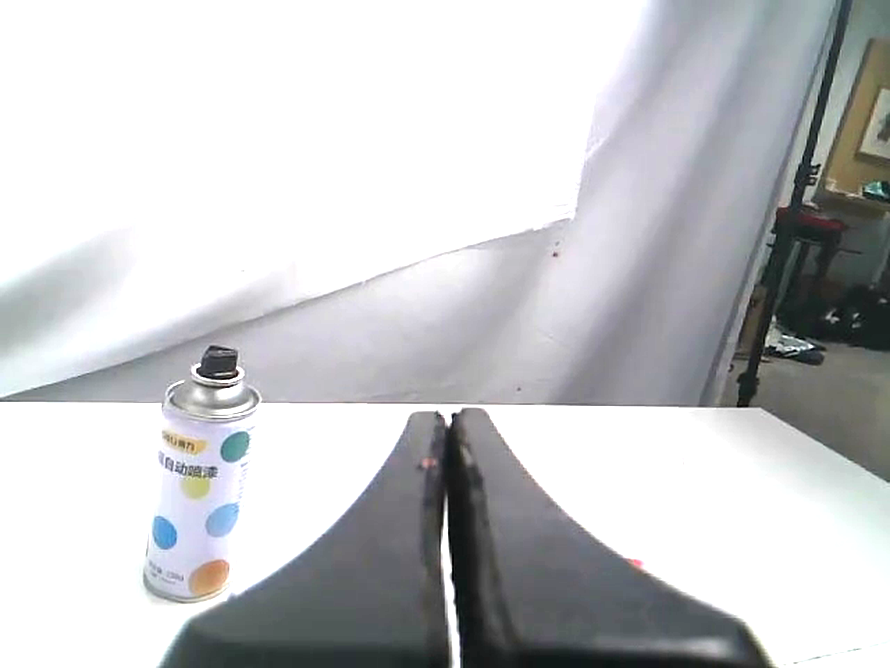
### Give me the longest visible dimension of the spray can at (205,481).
16.4 centimeters

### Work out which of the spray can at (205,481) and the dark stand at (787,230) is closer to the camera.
the spray can

